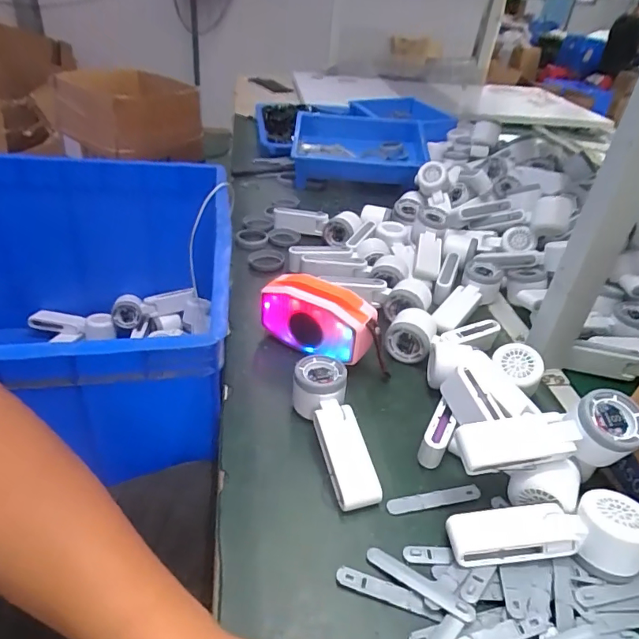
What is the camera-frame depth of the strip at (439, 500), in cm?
46.7
